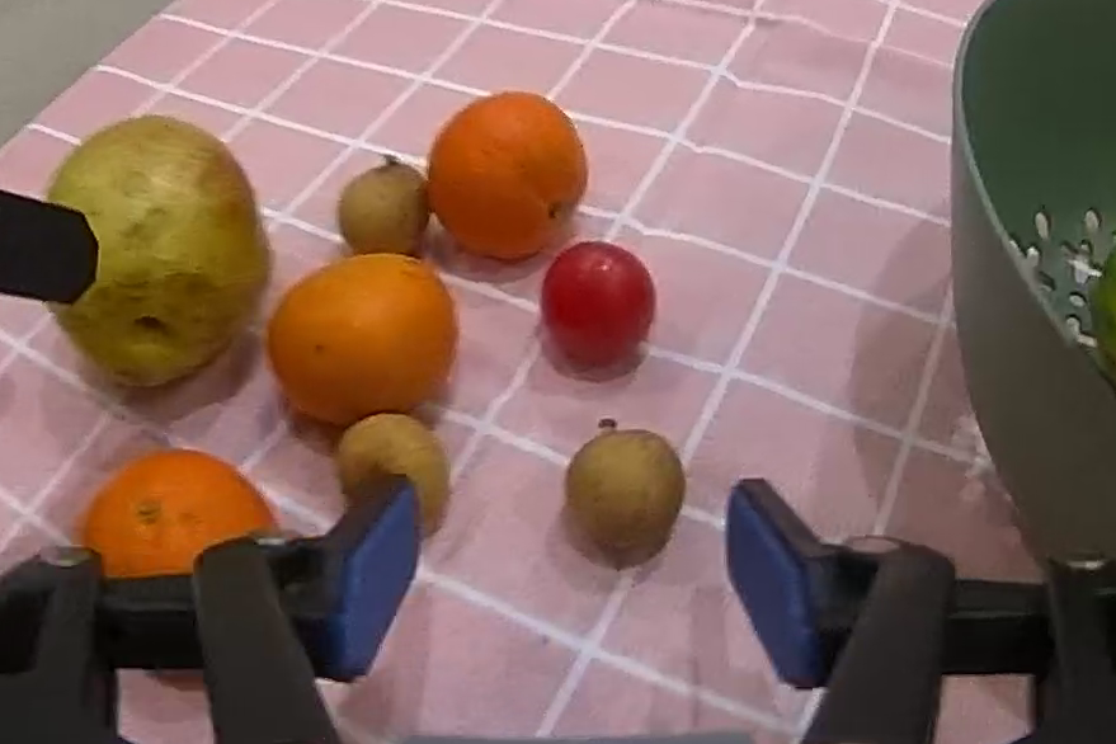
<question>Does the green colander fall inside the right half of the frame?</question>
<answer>Yes</answer>
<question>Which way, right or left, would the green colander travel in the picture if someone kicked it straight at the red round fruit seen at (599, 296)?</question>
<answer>Left</answer>
